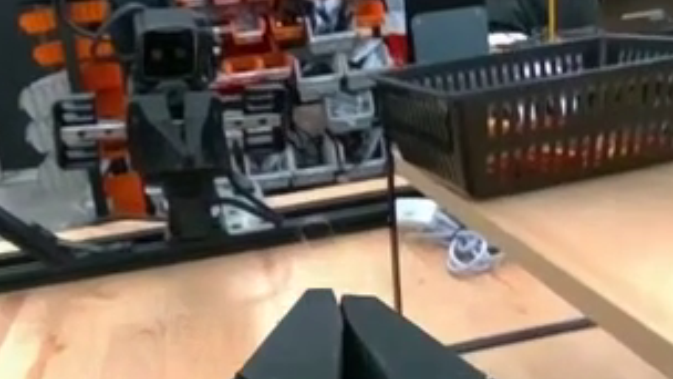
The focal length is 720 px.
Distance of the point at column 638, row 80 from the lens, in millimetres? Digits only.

333

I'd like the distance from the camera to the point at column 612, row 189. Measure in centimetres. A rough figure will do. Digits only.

34

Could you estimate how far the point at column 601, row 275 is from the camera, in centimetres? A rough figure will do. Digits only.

25

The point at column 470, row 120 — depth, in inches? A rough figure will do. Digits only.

13

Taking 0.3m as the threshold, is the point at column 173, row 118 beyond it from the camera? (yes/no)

Yes.

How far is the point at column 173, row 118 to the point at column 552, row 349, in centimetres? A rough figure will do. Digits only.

31

